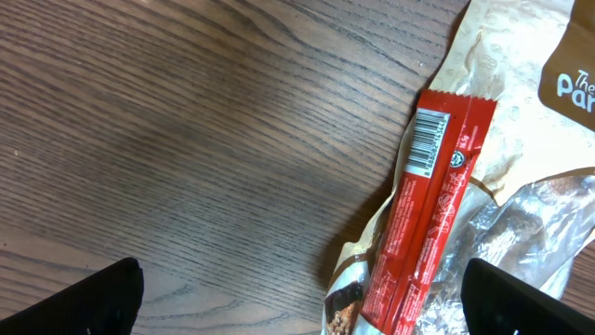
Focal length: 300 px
Question: In the camera's view, which direction should the gripper travel to reach the red wrapper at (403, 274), left or right?
Answer: Right

Question: If you rotated this photo by 180 degrees, would the barcode be the higher of the two, compared with the red wrapper?
Answer: No

Question: From the camera's view, which way would the barcode have to be slid to move it away from the gripper, left or right?
Answer: Right

